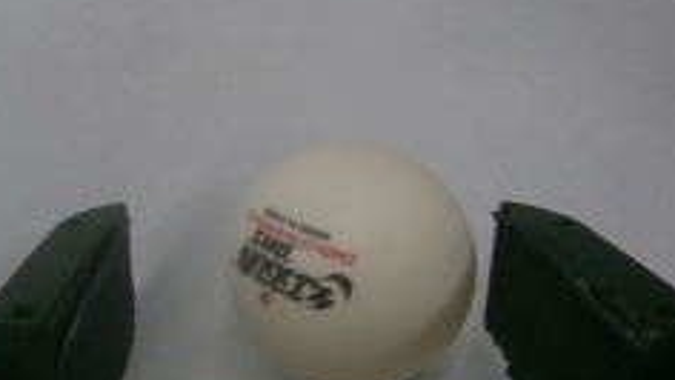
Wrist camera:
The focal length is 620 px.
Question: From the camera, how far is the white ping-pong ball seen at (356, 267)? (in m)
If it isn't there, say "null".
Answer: 0.084 m

